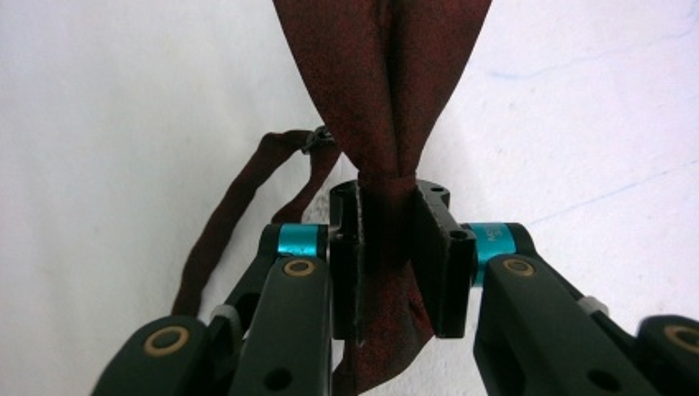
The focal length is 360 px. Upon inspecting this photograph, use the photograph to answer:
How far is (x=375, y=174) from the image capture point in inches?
3.76

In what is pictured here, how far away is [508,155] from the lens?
183 mm

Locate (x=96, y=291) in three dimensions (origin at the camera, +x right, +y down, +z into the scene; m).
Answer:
(-0.099, 0.037, 0.139)

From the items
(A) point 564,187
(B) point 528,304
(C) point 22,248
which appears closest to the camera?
(B) point 528,304

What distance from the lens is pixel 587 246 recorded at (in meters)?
0.183

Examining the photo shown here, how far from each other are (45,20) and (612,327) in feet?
0.717

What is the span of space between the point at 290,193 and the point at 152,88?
0.076 m

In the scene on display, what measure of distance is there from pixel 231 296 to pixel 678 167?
0.250m

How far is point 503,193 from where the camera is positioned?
0.587ft

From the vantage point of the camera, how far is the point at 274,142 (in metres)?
0.162

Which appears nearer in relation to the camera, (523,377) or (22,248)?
(523,377)

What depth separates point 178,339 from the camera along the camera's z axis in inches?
2.14

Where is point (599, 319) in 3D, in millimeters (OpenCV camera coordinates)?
(44, 21, 62)

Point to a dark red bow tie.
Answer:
[388, 99]

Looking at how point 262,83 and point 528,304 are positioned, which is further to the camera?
point 262,83

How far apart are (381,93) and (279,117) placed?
0.088 m

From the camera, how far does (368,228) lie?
10.2cm

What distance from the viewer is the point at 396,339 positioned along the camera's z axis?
114mm
